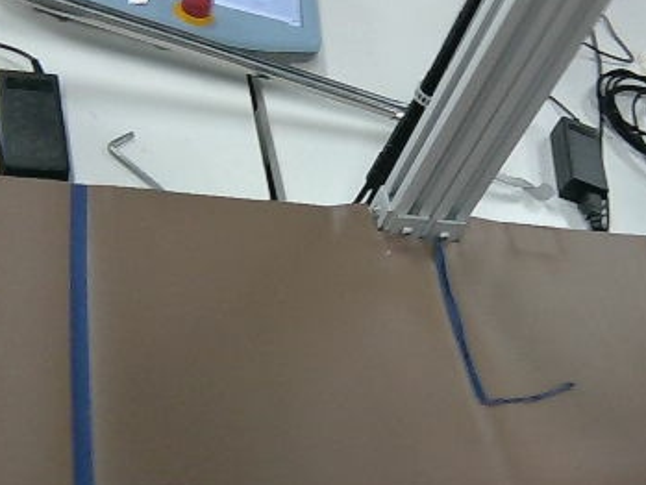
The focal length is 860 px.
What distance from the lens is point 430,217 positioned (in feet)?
2.051

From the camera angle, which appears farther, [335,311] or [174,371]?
[335,311]

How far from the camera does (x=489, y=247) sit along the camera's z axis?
25.33 inches

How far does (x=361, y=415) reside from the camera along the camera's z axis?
20.82 inches

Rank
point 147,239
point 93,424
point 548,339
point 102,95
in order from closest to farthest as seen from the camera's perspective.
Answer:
point 93,424 → point 147,239 → point 548,339 → point 102,95

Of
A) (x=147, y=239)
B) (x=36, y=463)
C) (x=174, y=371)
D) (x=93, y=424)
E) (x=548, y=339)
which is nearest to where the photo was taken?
(x=36, y=463)

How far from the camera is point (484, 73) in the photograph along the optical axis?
0.540 m

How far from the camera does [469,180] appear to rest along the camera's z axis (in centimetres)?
59.7

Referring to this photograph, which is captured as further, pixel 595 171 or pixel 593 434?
pixel 595 171

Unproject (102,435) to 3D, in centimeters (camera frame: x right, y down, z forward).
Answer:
(-11.3, 10.0, 46.1)

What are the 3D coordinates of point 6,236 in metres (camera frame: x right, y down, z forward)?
(-0.182, -0.004, 0.513)

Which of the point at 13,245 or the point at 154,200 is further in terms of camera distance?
the point at 154,200

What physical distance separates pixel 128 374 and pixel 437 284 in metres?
0.231

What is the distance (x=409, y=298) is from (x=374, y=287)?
0.026 meters

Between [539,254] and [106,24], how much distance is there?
0.412 meters

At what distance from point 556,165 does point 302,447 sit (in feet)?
1.231

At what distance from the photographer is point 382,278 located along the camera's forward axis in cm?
60.4

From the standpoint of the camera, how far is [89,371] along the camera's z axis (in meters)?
0.478

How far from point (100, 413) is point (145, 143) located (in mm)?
272

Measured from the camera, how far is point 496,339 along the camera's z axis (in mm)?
601

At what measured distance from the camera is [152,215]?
567mm

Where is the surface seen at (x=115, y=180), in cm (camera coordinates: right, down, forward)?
(-15.3, -4.6, 65.1)

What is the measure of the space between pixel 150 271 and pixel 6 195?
97 mm
